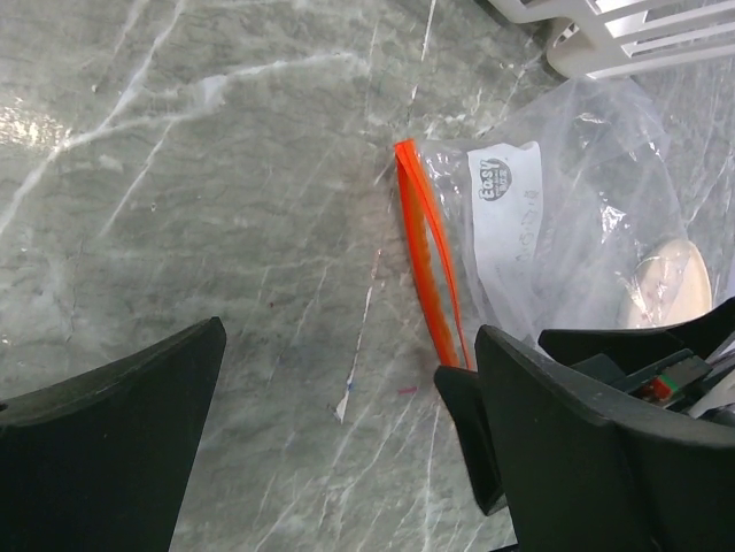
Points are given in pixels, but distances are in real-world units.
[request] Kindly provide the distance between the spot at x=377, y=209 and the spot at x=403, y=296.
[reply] Straight line: 5.7 cm.
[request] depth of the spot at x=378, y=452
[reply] I'd estimate 28.6 cm.
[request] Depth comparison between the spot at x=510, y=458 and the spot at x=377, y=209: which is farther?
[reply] My answer is the spot at x=377, y=209.
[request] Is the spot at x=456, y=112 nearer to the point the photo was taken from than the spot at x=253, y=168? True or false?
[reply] False
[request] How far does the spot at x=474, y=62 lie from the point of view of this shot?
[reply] 29.6 cm from the camera.
